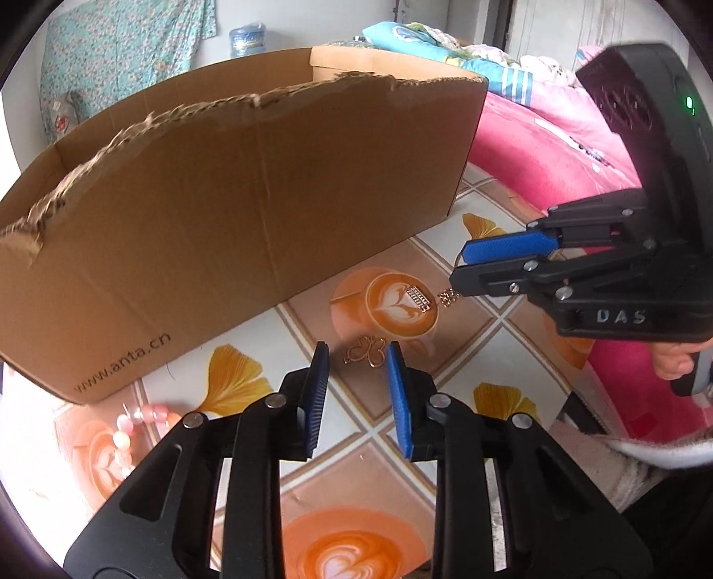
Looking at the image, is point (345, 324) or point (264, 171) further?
point (345, 324)

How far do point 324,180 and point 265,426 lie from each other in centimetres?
9.1

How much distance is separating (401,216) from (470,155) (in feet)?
0.758

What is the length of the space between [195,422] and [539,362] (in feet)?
0.545

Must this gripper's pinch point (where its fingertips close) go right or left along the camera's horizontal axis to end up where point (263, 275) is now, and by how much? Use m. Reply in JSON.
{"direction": "left", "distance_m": 0.044}

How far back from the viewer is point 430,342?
0.136 metres

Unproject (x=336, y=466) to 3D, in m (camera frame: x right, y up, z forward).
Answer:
(-0.009, -0.077, 0.096)

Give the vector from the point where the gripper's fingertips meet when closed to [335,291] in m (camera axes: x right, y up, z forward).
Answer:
(-0.013, 0.030, 0.023)

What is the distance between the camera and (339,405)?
0.114 m

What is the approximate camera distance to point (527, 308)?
151mm

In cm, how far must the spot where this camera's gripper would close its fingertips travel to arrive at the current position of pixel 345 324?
1.8

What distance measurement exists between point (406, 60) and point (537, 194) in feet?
0.705

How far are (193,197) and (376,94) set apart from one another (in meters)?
0.075

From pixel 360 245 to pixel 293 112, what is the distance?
9.0 centimetres

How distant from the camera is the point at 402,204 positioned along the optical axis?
0.491 feet

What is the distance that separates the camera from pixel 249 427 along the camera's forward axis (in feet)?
0.204

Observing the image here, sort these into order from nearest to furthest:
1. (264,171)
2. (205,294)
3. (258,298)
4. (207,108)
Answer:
1. (207,108)
2. (264,171)
3. (205,294)
4. (258,298)

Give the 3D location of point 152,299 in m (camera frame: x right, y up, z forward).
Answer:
(-0.083, -0.006, 0.087)

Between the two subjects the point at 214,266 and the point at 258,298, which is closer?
the point at 214,266

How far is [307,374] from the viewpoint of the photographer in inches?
3.68

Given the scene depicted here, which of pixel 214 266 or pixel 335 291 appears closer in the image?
pixel 214 266

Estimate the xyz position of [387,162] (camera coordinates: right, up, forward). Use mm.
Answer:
(13, 56, 118)

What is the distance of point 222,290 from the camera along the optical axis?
11.1 cm

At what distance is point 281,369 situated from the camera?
12.3 cm

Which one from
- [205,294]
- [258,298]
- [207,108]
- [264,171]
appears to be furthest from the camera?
[258,298]

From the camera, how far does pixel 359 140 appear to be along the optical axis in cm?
9.9

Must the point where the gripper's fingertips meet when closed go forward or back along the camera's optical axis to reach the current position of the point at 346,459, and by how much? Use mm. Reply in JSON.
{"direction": "back", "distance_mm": 32}
